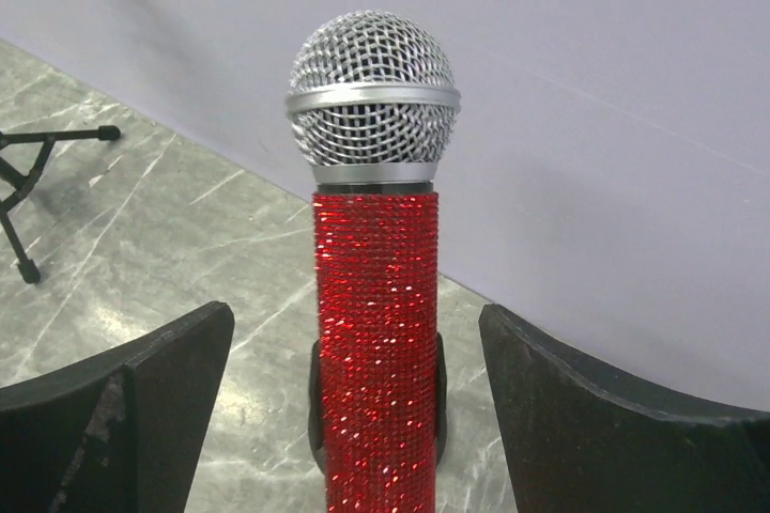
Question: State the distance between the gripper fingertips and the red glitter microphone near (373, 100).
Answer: Approximately 6.5 cm.

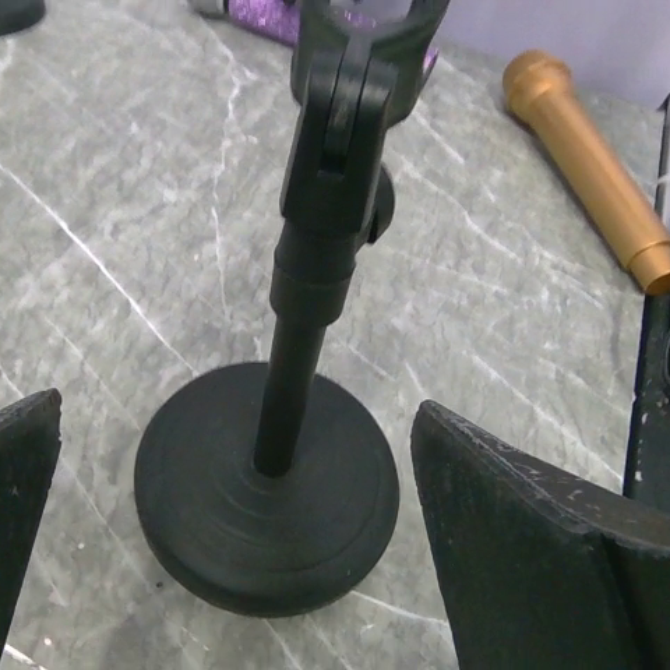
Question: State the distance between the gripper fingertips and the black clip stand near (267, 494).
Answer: Approximately 10.9 cm.

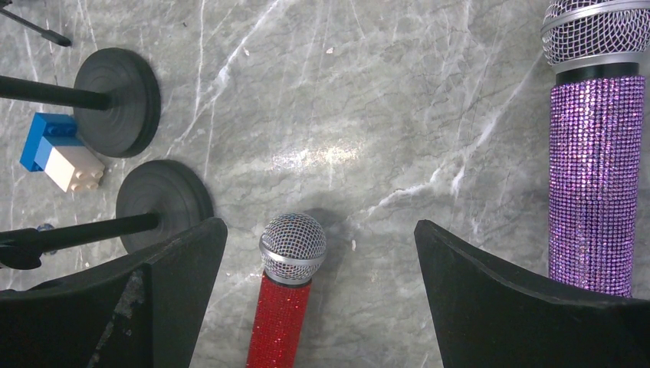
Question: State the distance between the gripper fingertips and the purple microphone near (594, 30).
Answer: Approximately 16.7 cm.

